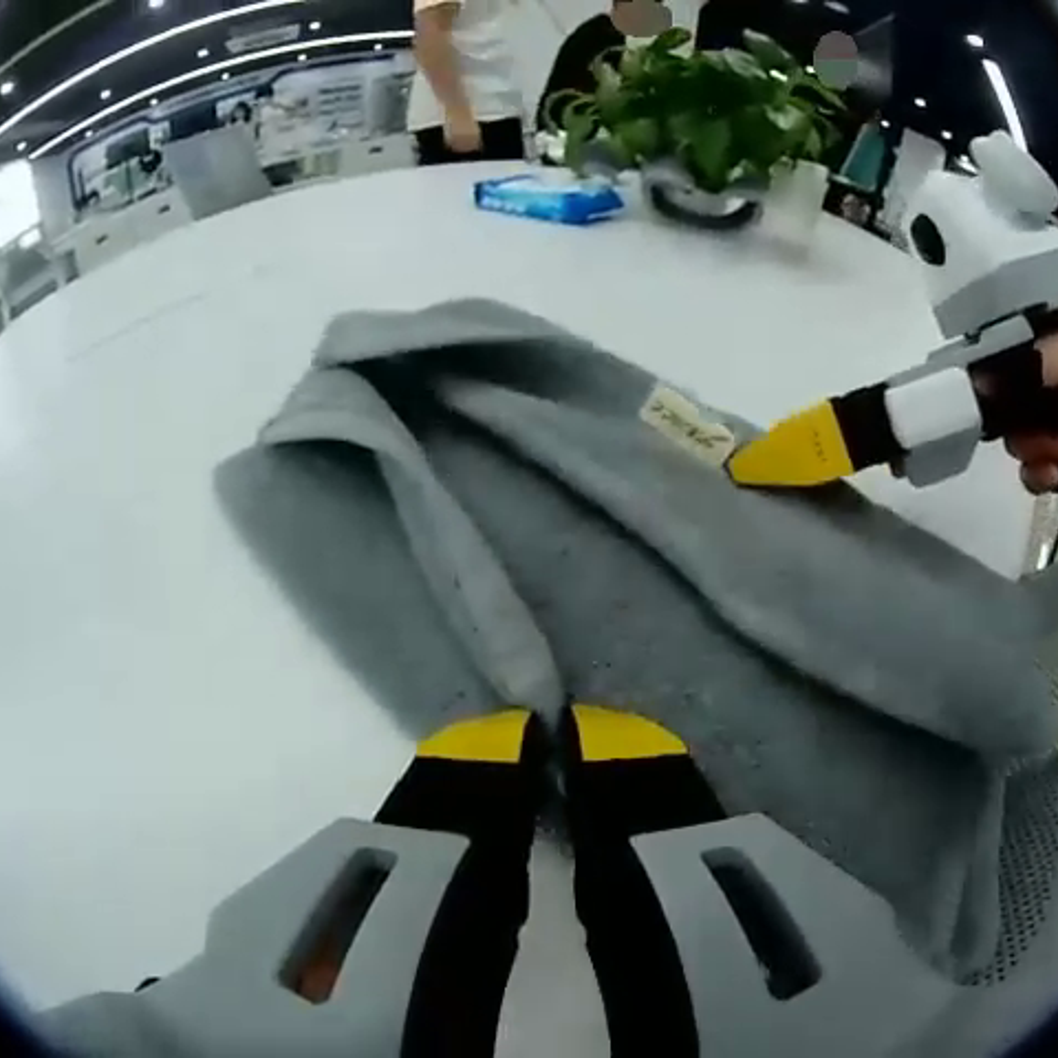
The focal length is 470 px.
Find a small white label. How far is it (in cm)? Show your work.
Pixel: (666, 408)
Edges: (649, 398), (728, 455)
Apparent size = √((728 - 649)² + (455 - 398)²) = 97 px
Physical size ≈ 3.8 cm
Distance = focal length × physical size / apparent size = 470 × 3.8 / 97 = 18.4 cm
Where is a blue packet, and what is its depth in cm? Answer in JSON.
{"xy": [569, 203], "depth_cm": 44.3}
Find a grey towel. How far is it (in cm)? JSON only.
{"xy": [490, 556], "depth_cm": 13.7}
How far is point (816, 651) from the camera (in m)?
0.12
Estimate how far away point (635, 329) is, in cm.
28.0
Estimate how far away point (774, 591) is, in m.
0.13
